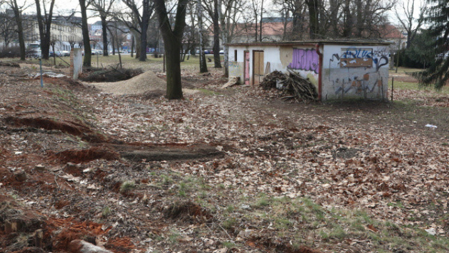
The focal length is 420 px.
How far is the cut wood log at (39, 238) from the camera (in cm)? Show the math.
Edge pixels: (39, 229), (38, 247)
True span ≈ 17.2 cm
Apparent span = √((39 − 38)² + (247 − 229)²) = 18 px
Distance from the camera = focal length × true span ÷ apparent span = 420 × 17.2 ÷ 18 = 401.3 cm
